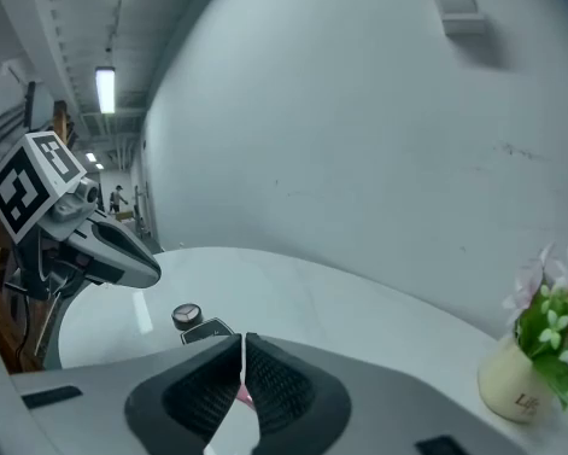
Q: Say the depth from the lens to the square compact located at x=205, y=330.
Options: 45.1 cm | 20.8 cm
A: 20.8 cm
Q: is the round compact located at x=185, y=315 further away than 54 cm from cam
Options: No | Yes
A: No
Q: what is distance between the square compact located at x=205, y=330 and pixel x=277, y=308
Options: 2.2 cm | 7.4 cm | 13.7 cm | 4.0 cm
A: 13.7 cm
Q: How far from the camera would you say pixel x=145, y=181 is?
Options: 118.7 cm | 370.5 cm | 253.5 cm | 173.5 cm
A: 253.5 cm
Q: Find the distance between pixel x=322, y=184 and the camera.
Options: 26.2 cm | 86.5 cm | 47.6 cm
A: 47.6 cm
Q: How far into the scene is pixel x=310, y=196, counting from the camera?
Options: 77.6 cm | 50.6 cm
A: 50.6 cm
